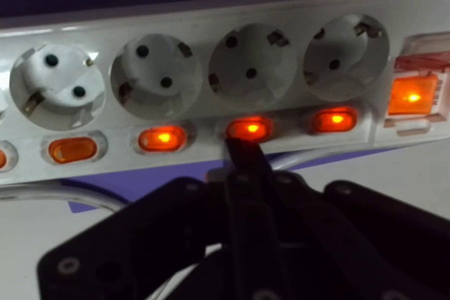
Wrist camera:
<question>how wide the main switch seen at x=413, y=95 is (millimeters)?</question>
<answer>22 millimeters</answer>
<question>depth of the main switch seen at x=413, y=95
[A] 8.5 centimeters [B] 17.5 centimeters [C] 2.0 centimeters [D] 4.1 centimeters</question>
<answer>B</answer>
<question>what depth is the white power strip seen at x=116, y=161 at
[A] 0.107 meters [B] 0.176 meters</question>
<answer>B</answer>
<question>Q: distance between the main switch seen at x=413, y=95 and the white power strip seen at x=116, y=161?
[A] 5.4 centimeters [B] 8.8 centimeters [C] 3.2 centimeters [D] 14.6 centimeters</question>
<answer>D</answer>
